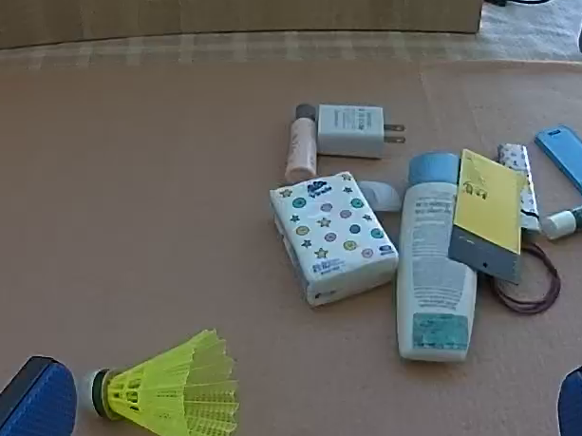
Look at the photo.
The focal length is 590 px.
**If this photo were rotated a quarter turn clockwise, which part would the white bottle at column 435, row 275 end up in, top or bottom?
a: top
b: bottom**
b

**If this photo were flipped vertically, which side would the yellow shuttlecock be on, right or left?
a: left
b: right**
a

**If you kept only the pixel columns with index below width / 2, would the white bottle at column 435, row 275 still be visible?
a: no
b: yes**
a

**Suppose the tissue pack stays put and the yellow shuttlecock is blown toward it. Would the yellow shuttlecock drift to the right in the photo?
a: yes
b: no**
a

